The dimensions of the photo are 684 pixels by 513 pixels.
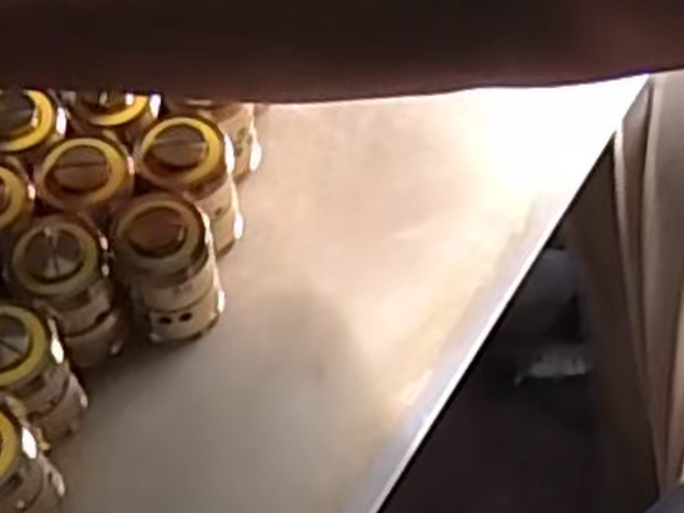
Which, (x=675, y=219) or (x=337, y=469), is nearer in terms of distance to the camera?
(x=337, y=469)

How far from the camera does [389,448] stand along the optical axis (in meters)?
0.441

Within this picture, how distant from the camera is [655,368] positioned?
25.63 inches

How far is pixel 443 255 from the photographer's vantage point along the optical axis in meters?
0.484

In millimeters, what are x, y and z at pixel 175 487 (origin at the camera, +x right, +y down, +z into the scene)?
(-67, 92, 427)

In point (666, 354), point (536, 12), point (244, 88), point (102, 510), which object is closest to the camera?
point (536, 12)

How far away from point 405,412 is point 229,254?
0.107 meters

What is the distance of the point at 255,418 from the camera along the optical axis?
445 millimetres

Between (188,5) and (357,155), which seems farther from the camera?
(357,155)

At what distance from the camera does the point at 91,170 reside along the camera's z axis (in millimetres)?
426

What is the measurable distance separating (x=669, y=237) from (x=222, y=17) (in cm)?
39.0

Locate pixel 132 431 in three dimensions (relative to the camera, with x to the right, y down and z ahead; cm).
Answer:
(-8.6, 7.2, 44.1)

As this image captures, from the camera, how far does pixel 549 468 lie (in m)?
1.258

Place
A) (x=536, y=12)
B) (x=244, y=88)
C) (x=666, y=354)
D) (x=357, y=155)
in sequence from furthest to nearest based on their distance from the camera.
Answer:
(x=666, y=354) > (x=357, y=155) > (x=244, y=88) > (x=536, y=12)

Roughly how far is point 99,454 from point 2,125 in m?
0.138

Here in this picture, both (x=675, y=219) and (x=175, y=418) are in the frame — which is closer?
(x=175, y=418)

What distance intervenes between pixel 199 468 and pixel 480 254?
0.157 meters

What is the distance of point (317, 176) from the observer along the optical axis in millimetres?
499

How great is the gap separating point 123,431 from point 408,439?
4.63 inches

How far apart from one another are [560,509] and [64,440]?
91.6 cm

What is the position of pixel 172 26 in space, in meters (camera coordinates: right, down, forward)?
(-0.055, -0.075, 0.356)

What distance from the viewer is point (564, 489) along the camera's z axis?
125.6 cm

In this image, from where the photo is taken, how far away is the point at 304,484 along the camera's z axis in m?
0.433
